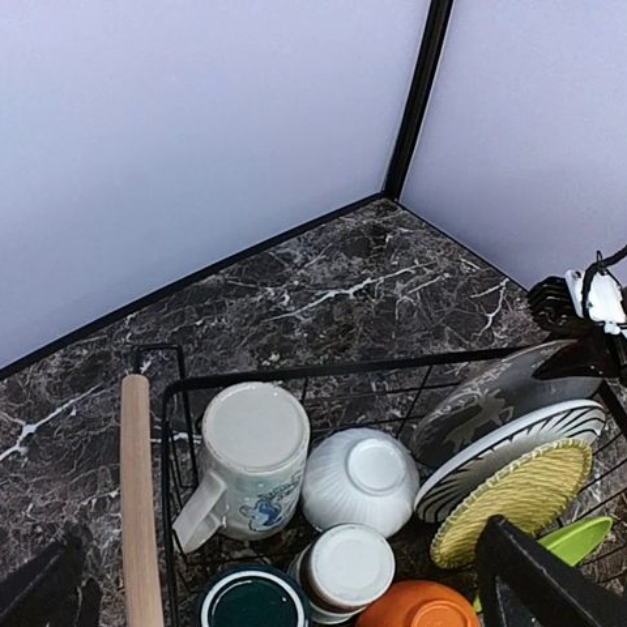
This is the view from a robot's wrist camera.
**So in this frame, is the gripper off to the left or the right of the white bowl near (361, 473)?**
left

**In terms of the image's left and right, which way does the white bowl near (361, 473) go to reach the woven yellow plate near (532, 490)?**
right

